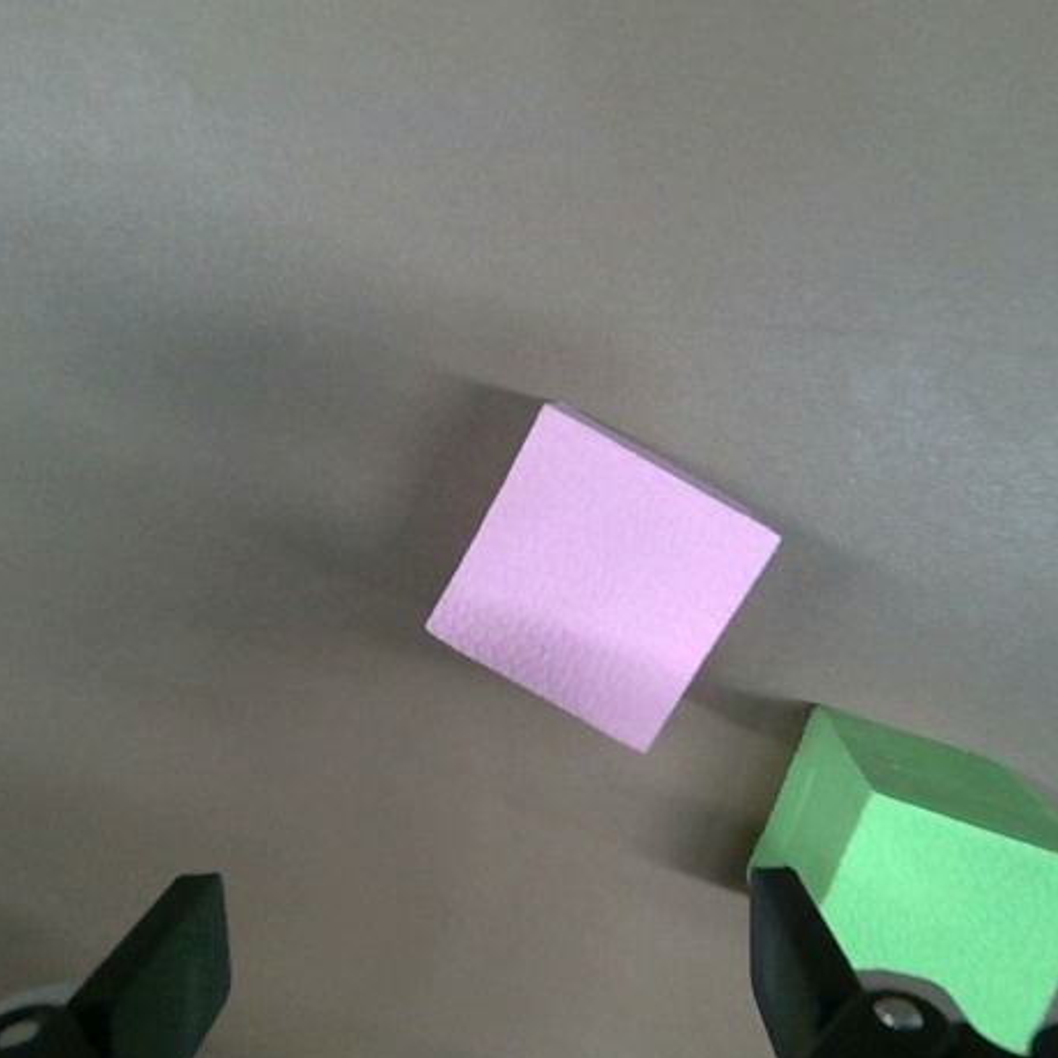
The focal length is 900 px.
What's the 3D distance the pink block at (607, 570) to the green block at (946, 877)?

11.0 cm

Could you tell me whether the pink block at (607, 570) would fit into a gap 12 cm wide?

Yes

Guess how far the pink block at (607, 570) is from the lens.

20.1 cm

